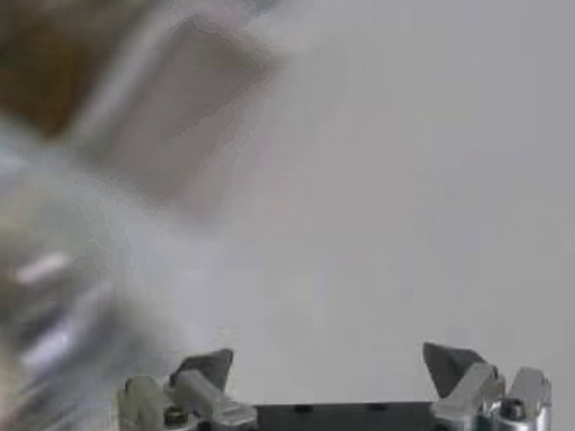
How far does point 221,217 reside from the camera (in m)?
0.804

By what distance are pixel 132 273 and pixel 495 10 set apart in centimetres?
55.0

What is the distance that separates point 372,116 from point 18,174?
0.459 metres

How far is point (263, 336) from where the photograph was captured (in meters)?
0.655

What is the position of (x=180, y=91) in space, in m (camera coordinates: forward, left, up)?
(0.877, 0.174, 0.203)

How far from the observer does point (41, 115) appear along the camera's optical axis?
0.761 metres

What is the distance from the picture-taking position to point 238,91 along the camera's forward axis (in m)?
0.907

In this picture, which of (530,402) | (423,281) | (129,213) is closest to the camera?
(530,402)

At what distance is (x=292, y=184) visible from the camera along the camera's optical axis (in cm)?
73.8

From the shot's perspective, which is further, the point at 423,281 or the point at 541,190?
the point at 423,281

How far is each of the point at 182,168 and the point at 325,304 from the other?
0.394m

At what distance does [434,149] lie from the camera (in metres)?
0.544

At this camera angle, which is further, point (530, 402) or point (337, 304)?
point (337, 304)

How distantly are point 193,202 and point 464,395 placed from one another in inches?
28.21

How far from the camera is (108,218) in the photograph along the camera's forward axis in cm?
76.1

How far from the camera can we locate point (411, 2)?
0.665 meters

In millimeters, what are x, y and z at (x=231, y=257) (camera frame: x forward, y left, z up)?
(756, 81, -62)

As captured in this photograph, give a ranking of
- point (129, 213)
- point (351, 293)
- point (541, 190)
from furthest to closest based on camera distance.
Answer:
point (129, 213)
point (351, 293)
point (541, 190)

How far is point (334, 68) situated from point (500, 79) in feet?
0.940

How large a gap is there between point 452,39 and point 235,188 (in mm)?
384

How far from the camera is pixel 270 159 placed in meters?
0.791

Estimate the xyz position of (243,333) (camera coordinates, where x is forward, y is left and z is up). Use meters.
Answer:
(0.689, 0.058, -0.158)

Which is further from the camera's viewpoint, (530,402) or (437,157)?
(437,157)
